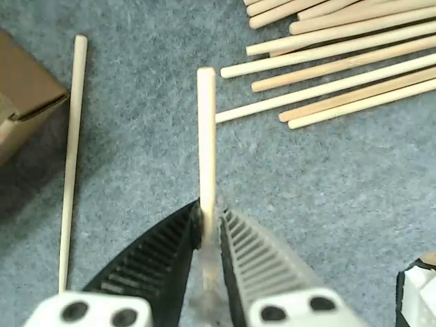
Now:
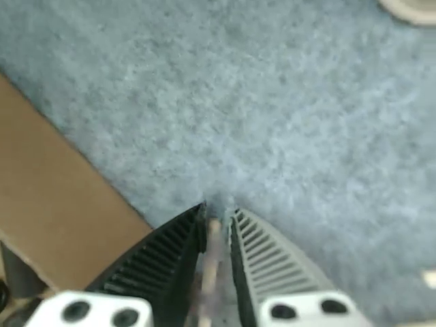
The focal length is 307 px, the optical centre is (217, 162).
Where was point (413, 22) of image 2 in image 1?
out of view
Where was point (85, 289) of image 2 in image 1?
on the gripper
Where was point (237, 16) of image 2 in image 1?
out of view
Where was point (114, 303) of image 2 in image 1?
on the gripper
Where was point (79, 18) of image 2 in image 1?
out of view
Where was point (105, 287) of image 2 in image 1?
on the gripper
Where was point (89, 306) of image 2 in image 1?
on the gripper
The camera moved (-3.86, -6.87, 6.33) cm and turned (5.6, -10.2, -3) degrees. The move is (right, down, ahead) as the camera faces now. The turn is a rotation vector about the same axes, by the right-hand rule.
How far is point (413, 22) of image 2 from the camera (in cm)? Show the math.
In image 1: out of view, so can't triangulate
Depth by eye ≈ 8.2 cm
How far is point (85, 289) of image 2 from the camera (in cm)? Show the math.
In image 1: it moves with the camera, so can't triangulate
Depth by eye ≈ 8.2 cm
